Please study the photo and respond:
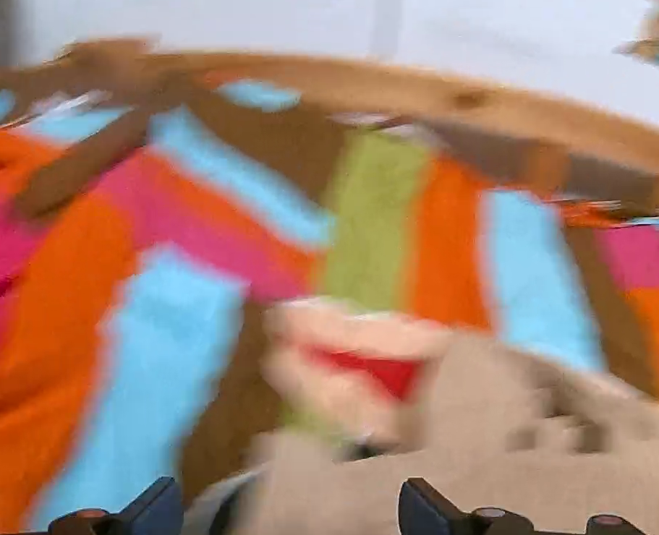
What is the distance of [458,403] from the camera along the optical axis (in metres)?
0.316

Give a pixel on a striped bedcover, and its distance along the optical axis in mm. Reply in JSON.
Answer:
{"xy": [54, 306], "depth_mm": 238}

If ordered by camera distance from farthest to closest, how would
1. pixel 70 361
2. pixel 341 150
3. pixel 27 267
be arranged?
pixel 341 150 → pixel 27 267 → pixel 70 361

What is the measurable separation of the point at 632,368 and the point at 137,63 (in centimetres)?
60.8

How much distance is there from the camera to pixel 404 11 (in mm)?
620

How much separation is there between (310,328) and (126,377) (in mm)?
161

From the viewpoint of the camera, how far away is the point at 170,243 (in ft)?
1.108

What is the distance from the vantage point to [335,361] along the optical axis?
0.370 m

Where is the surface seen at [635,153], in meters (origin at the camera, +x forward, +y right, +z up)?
(0.589, 0.383, 0.157)

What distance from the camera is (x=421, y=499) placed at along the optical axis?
0.118 metres

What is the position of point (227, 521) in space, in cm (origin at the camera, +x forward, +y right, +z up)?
(23.6, -4.9, -12.2)

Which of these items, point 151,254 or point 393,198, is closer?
point 151,254

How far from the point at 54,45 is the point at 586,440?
781 millimetres

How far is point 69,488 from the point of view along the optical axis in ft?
0.606

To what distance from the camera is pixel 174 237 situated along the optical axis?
342 mm

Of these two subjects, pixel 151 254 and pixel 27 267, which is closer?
pixel 27 267

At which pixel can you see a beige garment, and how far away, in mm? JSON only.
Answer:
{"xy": [539, 494], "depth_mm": 250}

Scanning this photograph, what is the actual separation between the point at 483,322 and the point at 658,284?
22.7 centimetres

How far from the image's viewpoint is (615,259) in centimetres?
53.7

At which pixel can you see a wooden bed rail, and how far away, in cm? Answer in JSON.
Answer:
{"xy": [503, 104], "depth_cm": 59.0}
